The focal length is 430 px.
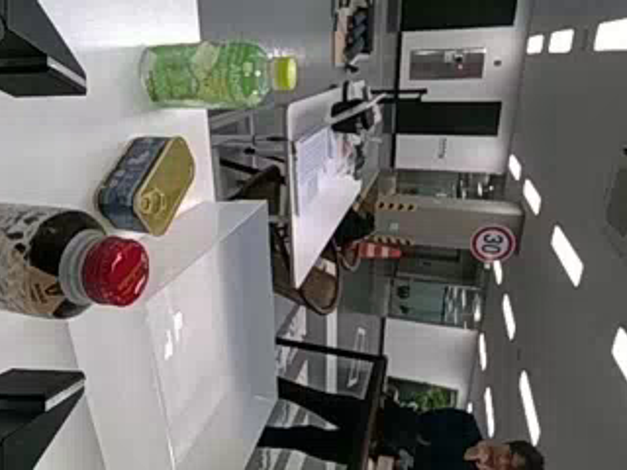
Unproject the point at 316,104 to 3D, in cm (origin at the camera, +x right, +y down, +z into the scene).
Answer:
(0.7, -44.2, 143.7)

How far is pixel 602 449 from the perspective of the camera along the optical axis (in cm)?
389.5

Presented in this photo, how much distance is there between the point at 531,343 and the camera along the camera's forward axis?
622.7 cm

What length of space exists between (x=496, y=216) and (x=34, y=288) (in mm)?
8180

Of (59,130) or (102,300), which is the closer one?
(102,300)

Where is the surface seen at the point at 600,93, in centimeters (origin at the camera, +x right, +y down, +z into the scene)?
(302.2, -150.7, 467.5)

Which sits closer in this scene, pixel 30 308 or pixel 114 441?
pixel 30 308

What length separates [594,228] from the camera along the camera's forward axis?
14.821ft

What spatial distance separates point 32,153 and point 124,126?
0.108m

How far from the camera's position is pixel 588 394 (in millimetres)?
4283

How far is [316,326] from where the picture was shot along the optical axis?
493.5 centimetres

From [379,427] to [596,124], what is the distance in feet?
14.248

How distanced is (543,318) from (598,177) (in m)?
2.154

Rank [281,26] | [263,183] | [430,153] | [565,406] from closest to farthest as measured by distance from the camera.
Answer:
1. [263,183]
2. [281,26]
3. [565,406]
4. [430,153]

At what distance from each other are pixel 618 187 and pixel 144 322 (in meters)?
4.703

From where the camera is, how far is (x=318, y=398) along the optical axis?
2.468 meters

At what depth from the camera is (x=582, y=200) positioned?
4.898 m

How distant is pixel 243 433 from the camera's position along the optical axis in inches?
23.82

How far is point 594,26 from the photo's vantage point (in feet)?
16.637

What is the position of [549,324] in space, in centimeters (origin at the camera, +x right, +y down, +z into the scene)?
(297.5, 113.2, 557.6)

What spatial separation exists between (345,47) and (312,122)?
3.948 metres

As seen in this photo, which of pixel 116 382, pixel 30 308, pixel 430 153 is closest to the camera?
pixel 30 308

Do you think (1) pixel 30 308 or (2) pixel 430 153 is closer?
(1) pixel 30 308
